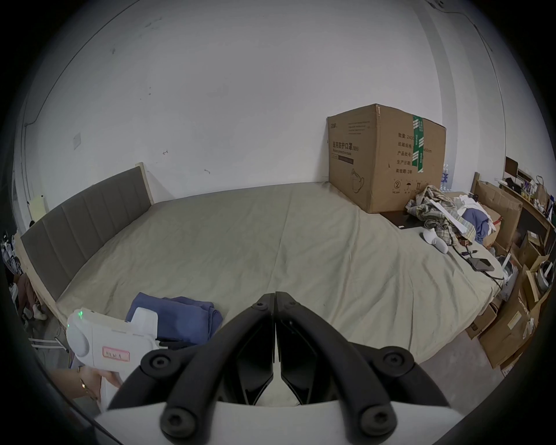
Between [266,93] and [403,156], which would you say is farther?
[266,93]

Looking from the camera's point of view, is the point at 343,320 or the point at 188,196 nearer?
the point at 343,320

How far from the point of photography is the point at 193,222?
749mm

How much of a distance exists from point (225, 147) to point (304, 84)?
72.5cm

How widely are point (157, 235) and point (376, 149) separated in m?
1.058

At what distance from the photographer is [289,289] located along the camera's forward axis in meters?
0.376

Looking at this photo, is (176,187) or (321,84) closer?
(321,84)

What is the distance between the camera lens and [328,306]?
12.67 inches

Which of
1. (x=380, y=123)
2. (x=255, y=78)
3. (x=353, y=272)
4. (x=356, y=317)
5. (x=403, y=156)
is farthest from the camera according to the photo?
(x=255, y=78)

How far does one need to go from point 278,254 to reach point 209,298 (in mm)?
237

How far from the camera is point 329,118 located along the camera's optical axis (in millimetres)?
978

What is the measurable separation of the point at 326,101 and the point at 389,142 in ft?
2.178

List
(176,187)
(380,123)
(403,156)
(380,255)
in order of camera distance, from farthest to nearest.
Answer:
(176,187) → (403,156) → (380,123) → (380,255)

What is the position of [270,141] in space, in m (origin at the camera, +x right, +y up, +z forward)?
(-0.058, 0.575, 1.071)

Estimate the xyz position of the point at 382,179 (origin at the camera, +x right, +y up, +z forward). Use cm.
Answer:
(46.4, 19.5, 62.4)

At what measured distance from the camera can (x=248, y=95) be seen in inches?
35.38

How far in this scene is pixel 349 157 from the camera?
32.25 inches

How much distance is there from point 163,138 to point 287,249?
127.5cm

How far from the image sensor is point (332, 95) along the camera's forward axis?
90.8 cm

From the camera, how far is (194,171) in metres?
1.130

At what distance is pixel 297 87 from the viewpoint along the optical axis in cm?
88.2

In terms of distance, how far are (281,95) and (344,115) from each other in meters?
0.463

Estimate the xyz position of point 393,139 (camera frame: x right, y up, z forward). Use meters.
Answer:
(0.493, 0.357, 0.535)
